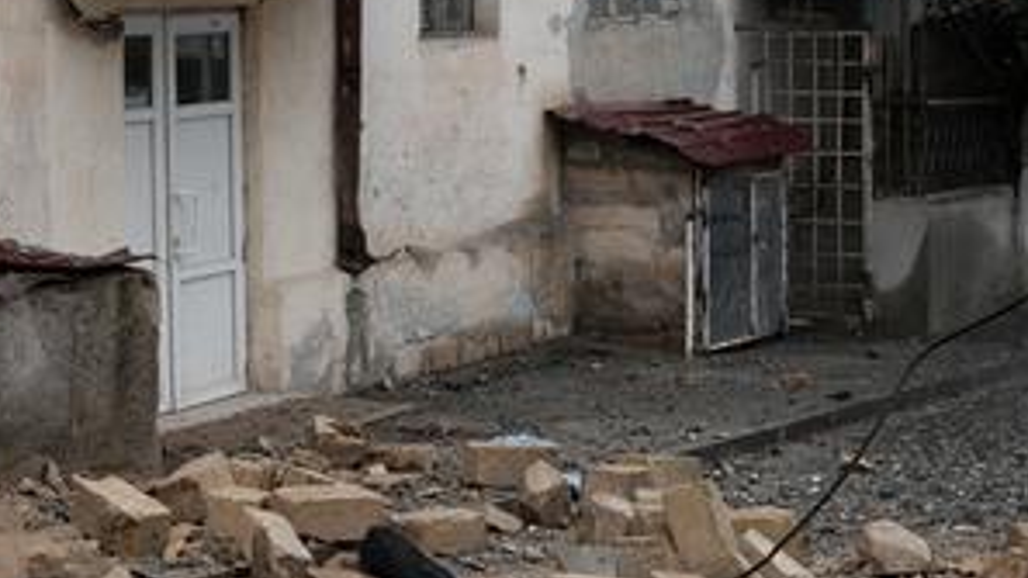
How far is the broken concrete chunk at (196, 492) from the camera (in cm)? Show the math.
Edge pixels: (165, 507), (231, 460)
True span ≈ 30.2 cm
Span in the image = √((231 - 165)² + (507 - 460)²) = 81 px
Focal length ≈ 2980 px
Depth = focal length × true span / span in the image = 2980 × 30.2 / 81 = 1111.1 cm
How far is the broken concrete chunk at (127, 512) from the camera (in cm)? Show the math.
Edge pixels: (69, 487), (169, 541)
True span ≈ 39.7 cm
Span in the image = √((169 - 69)² + (541 - 487)²) = 114 px
Depth = focal length × true span / span in the image = 2980 × 39.7 / 114 = 1037.8 cm
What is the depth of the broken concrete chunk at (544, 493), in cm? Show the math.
Edge pixels: (546, 458), (546, 527)
True span ≈ 26.9 cm
Span in the image = 527 - 458 = 69 px
Depth = focal length × true span / span in the image = 2980 × 26.9 / 69 = 1161.8 cm
